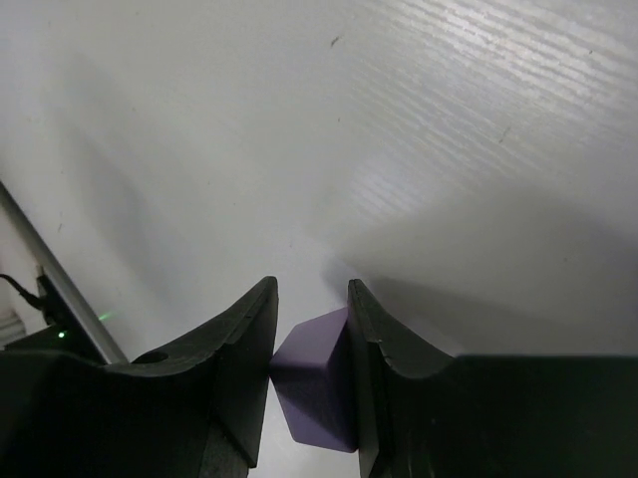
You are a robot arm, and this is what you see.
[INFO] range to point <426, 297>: 13.7 centimeters
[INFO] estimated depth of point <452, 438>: 3.7 centimeters
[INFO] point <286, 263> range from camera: 18.1 centimeters
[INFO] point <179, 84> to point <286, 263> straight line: 10.6 centimeters
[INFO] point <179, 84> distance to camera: 19.6 centimeters
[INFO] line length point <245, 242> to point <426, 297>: 9.9 centimeters
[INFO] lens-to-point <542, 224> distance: 10.7 centimeters
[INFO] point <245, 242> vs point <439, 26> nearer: Point <439, 26>
